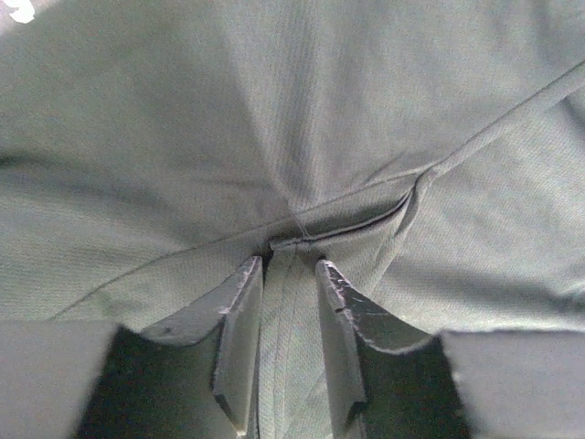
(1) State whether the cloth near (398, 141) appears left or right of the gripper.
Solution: Right
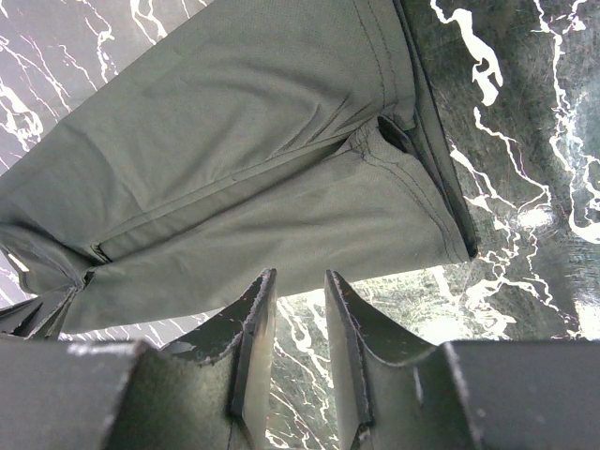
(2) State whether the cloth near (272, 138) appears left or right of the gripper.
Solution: Left
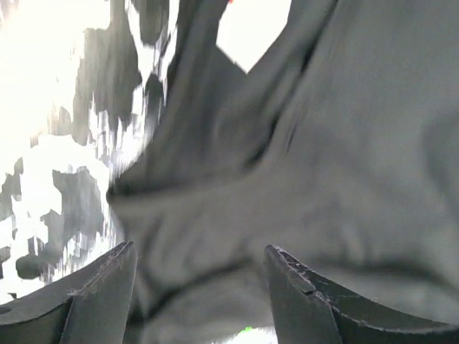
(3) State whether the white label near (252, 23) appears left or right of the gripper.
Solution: Right
